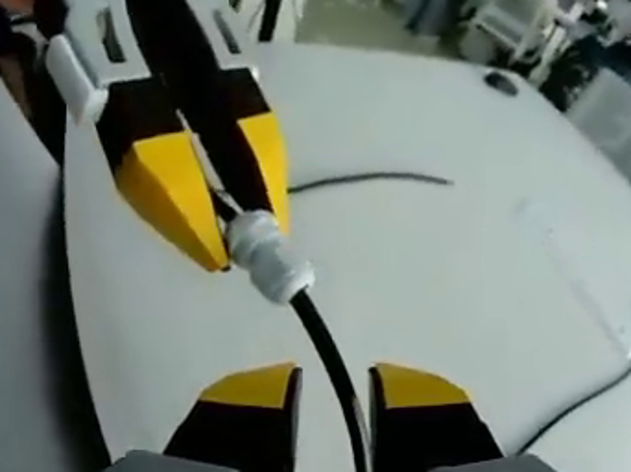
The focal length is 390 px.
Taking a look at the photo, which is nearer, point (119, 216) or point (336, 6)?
point (119, 216)

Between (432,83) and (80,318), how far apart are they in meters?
0.742

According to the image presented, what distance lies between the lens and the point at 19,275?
0.233m

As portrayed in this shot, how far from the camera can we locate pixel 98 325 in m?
0.261

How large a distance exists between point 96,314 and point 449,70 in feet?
2.877

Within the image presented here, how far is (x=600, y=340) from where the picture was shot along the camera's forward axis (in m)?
0.413

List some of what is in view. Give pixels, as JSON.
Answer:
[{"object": "cable", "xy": [333, 356]}]

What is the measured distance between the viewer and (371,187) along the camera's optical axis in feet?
1.512

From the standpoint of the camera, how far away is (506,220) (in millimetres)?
509

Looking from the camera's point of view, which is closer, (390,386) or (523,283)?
(390,386)

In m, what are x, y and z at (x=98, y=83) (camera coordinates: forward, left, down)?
(0.102, 0.069, -0.045)

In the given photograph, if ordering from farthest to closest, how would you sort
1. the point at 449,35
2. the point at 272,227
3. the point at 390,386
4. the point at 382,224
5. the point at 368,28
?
the point at 449,35
the point at 368,28
the point at 382,224
the point at 272,227
the point at 390,386

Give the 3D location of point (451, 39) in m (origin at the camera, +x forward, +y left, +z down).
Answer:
(3.348, -1.363, -1.915)

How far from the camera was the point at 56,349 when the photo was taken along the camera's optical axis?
0.787 feet

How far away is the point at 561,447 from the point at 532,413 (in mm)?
58

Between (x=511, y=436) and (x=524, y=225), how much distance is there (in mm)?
323

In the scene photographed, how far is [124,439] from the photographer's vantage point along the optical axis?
0.218 metres

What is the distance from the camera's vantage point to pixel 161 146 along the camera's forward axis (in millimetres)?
111
